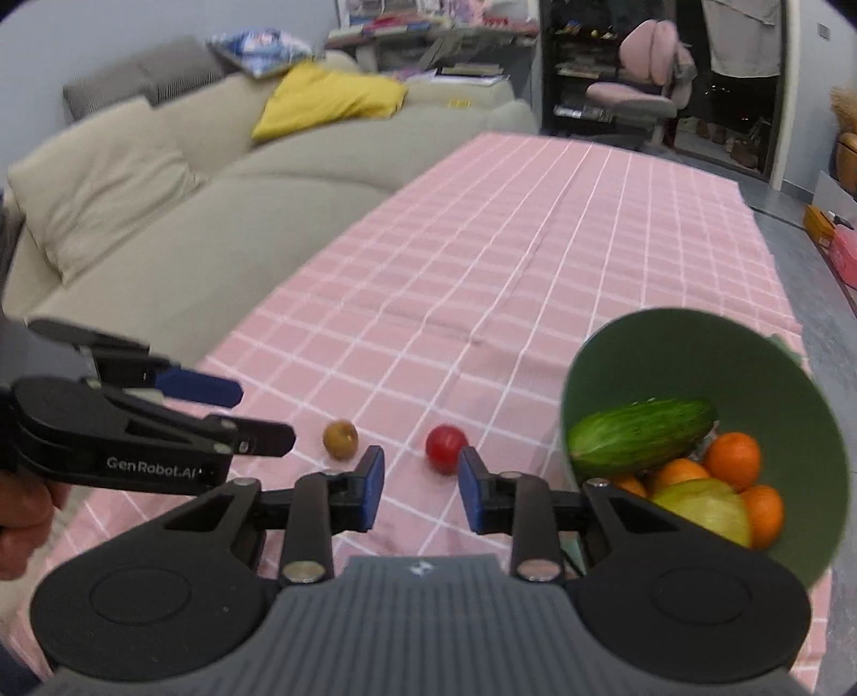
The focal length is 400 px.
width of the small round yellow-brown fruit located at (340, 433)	0.024 m
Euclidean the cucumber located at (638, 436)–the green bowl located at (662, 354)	0.099 m
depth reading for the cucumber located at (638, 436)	0.171 m
